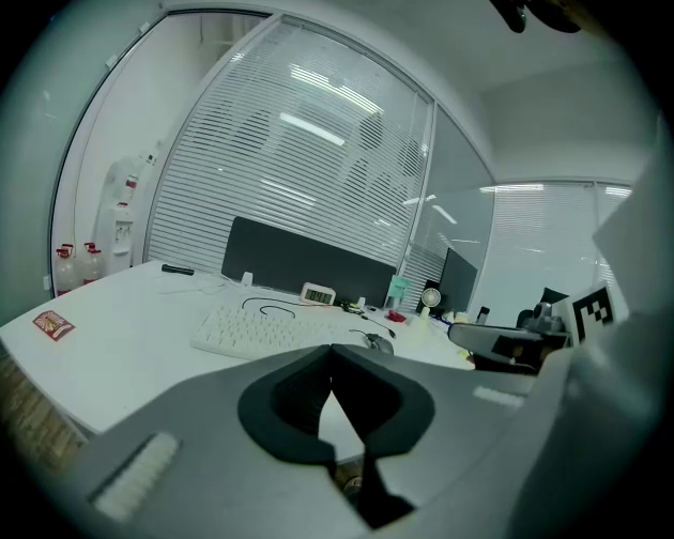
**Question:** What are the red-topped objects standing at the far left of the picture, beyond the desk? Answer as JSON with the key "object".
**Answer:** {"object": "clear plastic bottles or jugs"}

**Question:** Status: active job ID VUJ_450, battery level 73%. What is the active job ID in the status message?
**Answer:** The active job ID is VUJ_450.

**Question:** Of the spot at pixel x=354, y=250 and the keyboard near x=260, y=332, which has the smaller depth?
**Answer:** the keyboard near x=260, y=332

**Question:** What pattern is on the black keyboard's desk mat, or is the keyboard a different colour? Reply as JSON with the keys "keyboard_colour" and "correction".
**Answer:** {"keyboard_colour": "white", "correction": "The keyboard is white, not black, and no patterned mat is visible under it."}

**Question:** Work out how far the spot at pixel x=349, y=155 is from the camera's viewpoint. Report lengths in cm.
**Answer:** about 69.1 cm

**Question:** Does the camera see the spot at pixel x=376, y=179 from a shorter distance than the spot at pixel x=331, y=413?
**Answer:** no

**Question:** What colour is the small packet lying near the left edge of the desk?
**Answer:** Mostly red

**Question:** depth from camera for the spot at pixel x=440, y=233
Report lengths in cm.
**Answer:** about 103.0 cm

